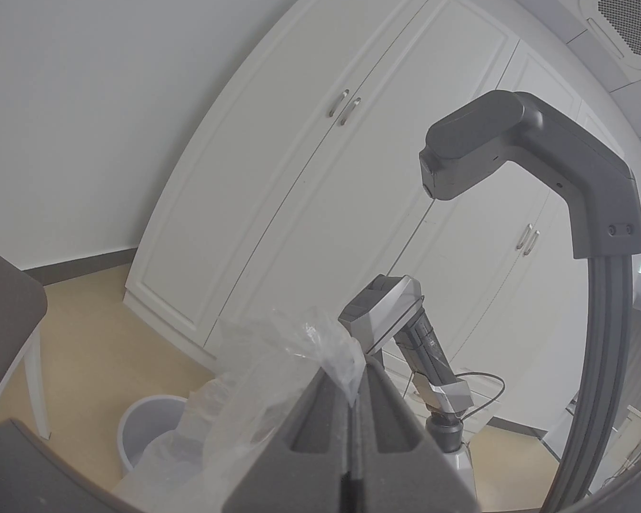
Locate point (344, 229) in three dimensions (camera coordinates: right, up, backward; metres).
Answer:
(0.071, 0.081, -0.749)

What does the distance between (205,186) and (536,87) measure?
1.278m

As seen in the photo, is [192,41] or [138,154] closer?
[192,41]

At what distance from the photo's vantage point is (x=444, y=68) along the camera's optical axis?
0.616 metres

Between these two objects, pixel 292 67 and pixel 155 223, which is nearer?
pixel 292 67

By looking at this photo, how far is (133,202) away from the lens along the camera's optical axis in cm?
90.3

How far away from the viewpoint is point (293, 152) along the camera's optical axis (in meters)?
0.721

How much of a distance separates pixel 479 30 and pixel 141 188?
4.906 feet

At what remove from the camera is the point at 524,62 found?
0.563m

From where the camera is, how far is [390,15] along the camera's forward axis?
592 mm

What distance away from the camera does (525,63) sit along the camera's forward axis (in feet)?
1.846

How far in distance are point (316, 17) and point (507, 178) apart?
88.1 cm

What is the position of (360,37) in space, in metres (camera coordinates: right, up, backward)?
(0.116, 0.728, -0.625)

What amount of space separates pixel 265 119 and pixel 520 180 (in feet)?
2.945

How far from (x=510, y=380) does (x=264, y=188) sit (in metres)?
1.195

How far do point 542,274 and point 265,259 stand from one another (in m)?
1.013

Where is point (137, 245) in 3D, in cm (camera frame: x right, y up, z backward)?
(-90.3, 3.6, -106.9)

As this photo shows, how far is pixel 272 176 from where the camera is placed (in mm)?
740

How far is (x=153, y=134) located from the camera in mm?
771

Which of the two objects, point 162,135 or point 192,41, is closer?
point 192,41

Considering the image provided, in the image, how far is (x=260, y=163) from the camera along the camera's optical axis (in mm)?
736
